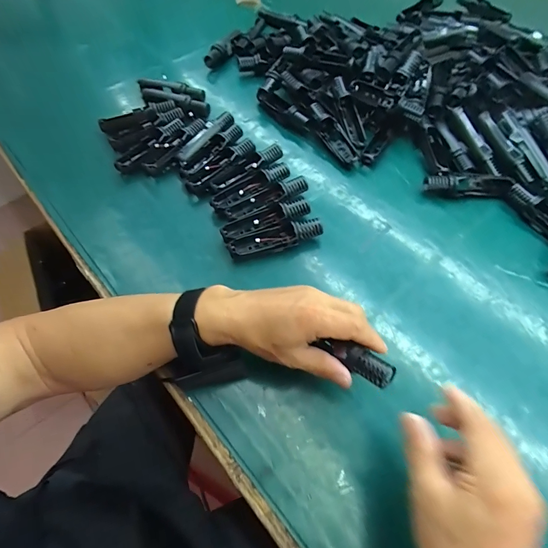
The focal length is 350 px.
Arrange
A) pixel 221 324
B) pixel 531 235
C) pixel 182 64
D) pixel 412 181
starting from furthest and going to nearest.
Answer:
1. pixel 182 64
2. pixel 412 181
3. pixel 531 235
4. pixel 221 324

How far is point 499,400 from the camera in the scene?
371 mm

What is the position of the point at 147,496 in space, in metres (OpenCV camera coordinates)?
(-0.175, 0.308, 0.485)

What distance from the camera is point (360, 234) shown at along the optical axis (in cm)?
46.8

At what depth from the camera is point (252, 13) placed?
856 millimetres

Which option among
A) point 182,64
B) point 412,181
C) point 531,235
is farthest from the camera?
point 182,64

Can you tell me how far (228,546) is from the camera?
45.5 centimetres

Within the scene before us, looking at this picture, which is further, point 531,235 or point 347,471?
point 531,235

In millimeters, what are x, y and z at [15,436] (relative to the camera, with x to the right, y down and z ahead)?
(-747, 469, 1010)

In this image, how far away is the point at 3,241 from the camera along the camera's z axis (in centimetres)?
163.5

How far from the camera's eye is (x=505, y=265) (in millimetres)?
452

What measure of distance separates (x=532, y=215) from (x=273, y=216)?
348 millimetres

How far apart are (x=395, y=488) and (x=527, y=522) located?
4.95 inches

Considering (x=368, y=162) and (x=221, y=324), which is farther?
(x=368, y=162)

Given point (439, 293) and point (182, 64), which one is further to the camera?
point (182, 64)

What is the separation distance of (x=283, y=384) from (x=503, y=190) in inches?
16.08

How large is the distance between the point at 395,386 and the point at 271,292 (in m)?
0.17

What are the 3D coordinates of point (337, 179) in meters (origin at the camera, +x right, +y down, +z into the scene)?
(0.096, -0.143, 0.531)

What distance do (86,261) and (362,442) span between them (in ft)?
1.27

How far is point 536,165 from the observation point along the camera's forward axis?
479mm

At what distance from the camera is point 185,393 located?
367 millimetres

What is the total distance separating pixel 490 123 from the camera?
1.660 feet

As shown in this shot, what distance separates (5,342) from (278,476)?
27.6 centimetres
